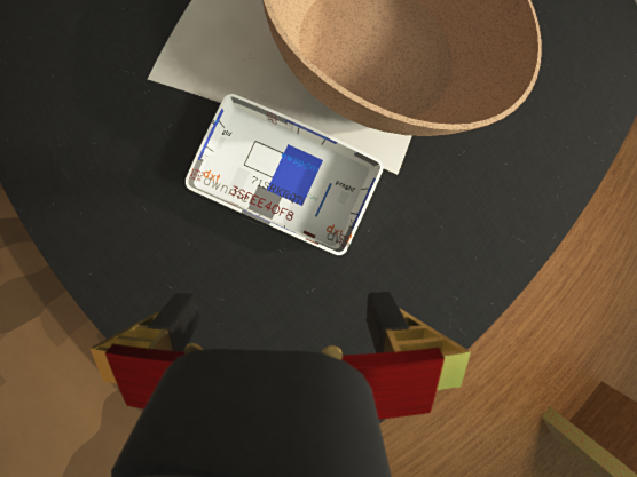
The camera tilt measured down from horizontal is 81 degrees.
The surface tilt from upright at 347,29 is 90 degrees.
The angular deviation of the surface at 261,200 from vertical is 90 degrees.
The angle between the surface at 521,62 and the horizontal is 85 degrees.
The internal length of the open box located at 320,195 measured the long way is 13 centimetres.
